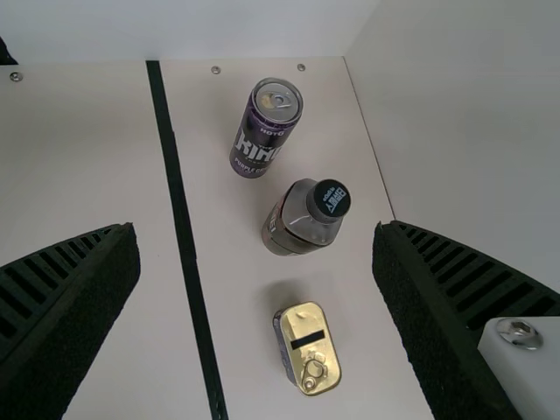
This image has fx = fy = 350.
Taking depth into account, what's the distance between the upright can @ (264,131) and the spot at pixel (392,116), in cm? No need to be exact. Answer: 24 centimetres or so.
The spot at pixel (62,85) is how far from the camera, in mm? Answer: It's 448 millimetres away.
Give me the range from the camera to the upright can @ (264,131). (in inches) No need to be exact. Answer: 14 inches, roughly.
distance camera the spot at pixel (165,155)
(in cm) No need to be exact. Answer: It's 46 centimetres away.
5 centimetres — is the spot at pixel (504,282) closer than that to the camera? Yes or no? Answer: No.
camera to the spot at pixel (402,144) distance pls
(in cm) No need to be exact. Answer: Somewhere near 50 centimetres.
